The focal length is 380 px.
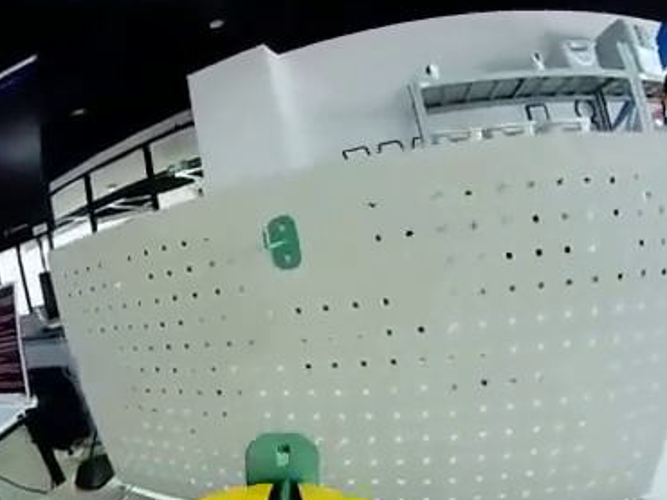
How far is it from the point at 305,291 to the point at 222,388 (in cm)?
13.9

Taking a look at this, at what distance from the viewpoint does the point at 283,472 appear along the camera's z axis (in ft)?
0.350

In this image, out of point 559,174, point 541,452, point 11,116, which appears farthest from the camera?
point 11,116

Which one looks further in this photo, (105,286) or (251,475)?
(105,286)

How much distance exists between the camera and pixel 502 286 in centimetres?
28.1

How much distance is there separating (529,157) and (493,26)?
2.936 m

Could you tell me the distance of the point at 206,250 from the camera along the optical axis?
34.0cm

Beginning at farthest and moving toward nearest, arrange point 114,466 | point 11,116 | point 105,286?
point 11,116 > point 114,466 > point 105,286

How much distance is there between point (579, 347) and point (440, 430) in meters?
0.144

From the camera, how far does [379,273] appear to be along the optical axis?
30.4cm

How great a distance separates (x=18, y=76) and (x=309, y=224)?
63.9 cm

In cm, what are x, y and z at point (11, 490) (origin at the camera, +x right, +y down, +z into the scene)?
(-183.3, 133.3, 127.0)

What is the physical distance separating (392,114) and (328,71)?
0.602 m

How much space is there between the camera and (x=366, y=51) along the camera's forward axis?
267.4 cm

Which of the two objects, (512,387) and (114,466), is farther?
(114,466)

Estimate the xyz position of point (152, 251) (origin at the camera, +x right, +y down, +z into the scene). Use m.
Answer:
(-0.182, -0.002, 0.357)

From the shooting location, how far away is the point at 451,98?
2.340 meters

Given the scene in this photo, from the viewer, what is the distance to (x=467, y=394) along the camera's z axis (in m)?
0.295

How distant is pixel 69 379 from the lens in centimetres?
206.1

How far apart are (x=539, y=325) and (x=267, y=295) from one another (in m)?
0.235

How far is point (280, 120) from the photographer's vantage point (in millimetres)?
2707

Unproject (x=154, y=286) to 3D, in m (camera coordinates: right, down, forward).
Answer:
(-0.184, 0.034, 0.361)

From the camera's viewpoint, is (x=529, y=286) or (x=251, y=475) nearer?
(x=251, y=475)
